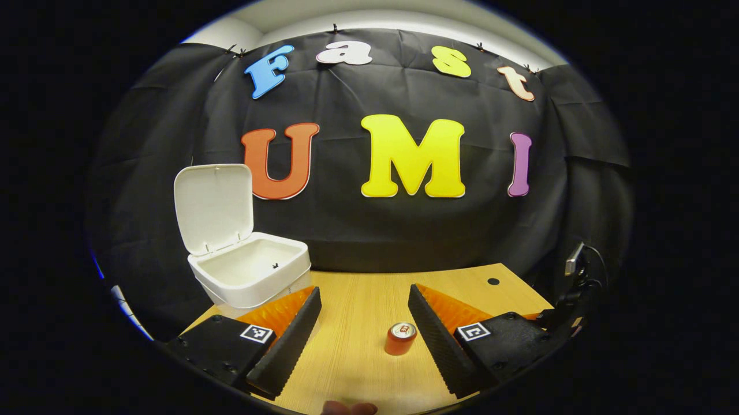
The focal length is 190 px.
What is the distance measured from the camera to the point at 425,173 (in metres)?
0.560

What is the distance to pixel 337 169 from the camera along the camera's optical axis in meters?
0.567

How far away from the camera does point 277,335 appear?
0.070 metres

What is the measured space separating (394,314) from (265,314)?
0.480 metres

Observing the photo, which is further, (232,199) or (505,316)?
(232,199)

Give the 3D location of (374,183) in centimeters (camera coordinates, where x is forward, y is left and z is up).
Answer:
(57.3, -2.1, 10.7)

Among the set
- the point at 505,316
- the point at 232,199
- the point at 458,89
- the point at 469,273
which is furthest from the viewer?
the point at 469,273

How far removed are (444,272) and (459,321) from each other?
66.2cm

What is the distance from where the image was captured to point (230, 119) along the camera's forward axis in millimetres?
497

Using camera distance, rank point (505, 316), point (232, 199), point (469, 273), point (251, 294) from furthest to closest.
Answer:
point (469, 273) → point (232, 199) → point (251, 294) → point (505, 316)

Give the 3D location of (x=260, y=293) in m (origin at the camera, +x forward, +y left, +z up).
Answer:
(0.211, 0.156, -0.132)

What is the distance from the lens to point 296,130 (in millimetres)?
539

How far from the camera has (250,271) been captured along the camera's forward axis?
36.3 cm

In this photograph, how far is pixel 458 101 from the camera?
0.494 metres

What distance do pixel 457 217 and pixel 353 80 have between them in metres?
0.661

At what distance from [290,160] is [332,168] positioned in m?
0.156

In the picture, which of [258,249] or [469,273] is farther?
[469,273]

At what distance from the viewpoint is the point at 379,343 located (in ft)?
1.165

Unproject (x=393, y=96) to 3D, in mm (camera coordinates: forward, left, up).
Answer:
(502, -85, 448)

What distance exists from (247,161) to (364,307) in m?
0.705

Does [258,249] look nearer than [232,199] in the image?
No

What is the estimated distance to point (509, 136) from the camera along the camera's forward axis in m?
0.486

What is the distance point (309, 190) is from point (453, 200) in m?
0.480
